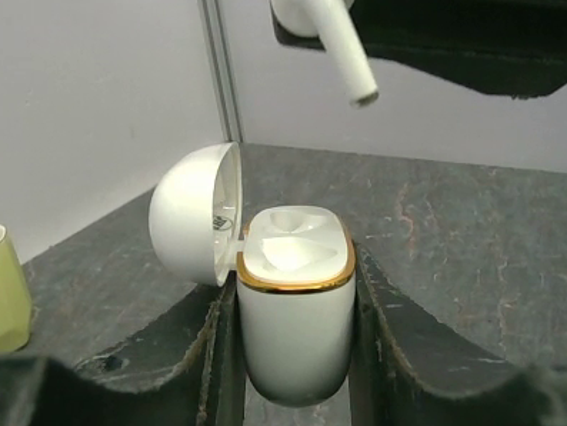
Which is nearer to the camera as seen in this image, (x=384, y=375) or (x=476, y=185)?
(x=384, y=375)

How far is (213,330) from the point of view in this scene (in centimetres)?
9.3

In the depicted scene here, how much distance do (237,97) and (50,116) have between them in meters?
0.36

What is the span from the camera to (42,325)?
0.58 meters

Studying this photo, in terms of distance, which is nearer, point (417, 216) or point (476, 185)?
point (417, 216)

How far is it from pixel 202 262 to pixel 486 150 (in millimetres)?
758

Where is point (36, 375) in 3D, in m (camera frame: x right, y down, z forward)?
(-0.016, 0.010, 0.037)

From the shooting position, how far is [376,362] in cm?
8.3

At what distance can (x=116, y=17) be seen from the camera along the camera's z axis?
80.8cm

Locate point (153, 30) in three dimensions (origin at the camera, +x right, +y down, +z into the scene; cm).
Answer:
(-20.2, -28.4, 86.8)

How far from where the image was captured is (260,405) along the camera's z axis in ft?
1.45

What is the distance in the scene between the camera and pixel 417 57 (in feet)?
0.39

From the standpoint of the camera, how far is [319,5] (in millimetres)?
91

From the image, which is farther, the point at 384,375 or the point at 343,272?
the point at 343,272

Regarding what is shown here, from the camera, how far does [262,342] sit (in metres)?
0.11

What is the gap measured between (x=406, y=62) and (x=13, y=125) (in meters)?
0.69

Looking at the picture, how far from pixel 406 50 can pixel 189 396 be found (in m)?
0.08
